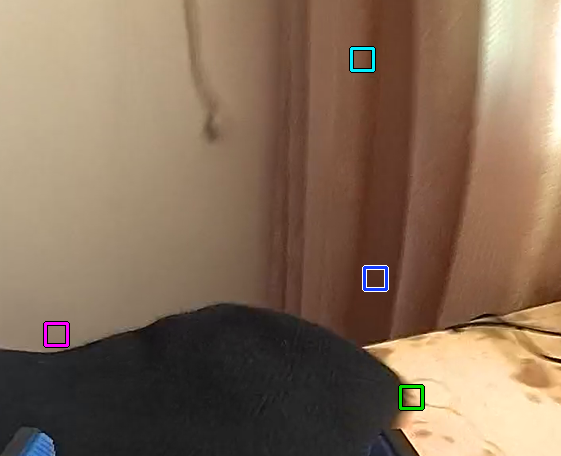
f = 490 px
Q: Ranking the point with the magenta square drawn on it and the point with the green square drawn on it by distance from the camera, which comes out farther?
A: The point with the magenta square drawn on it.
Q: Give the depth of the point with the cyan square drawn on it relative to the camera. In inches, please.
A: 28.0 in.
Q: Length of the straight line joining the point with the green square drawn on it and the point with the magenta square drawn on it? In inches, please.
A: 32.4 in.
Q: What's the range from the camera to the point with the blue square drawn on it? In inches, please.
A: 31.3 in.
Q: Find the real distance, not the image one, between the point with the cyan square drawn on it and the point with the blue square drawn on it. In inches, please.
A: 13.8 in.
